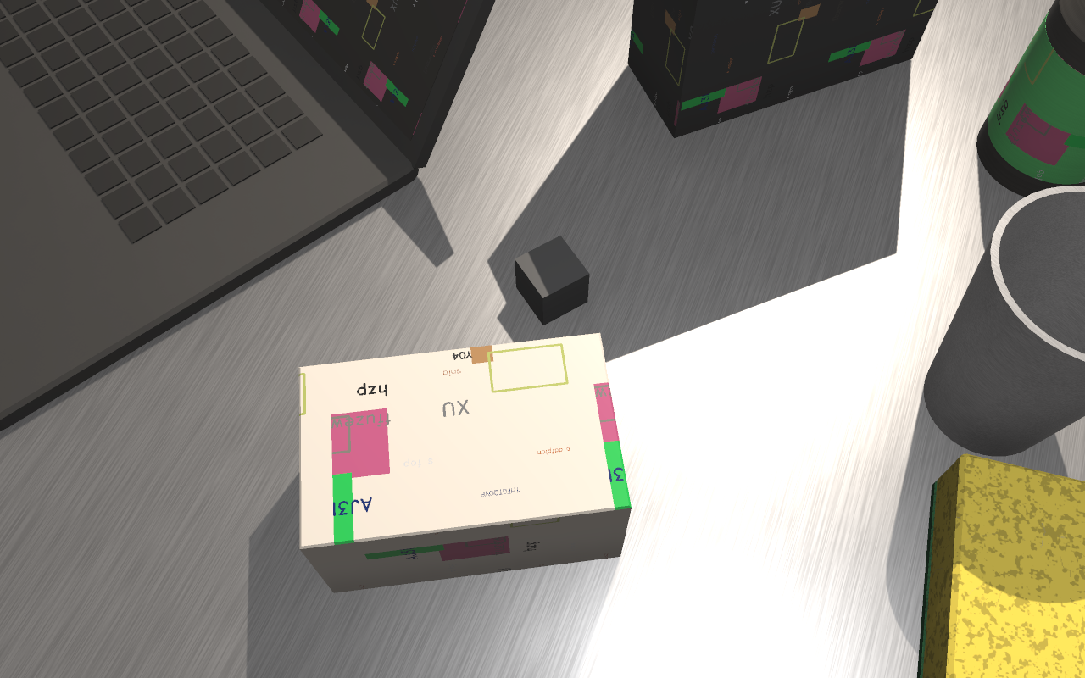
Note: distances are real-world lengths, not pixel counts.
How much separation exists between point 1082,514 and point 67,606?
1.368ft

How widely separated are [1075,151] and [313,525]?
1.296ft

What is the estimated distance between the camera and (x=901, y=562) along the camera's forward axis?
1.348 ft

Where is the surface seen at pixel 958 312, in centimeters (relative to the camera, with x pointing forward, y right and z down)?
(40.0, 17.2, -1.1)

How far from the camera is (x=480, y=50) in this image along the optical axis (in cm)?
55.7

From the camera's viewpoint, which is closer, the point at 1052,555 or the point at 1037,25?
the point at 1052,555

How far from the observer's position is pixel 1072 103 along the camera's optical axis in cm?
44.7

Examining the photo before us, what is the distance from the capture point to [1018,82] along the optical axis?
1.552 ft

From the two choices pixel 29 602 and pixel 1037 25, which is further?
pixel 1037 25

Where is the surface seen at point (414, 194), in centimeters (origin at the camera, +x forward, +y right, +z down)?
(50.7, -6.7, -7.6)

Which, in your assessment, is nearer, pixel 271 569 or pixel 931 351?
pixel 271 569

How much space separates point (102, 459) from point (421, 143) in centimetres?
21.5

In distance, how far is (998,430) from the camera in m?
0.407

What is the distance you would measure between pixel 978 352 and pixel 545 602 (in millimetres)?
202

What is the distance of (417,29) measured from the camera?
1.567ft

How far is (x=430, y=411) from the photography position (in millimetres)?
376

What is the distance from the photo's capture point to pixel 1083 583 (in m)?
0.370
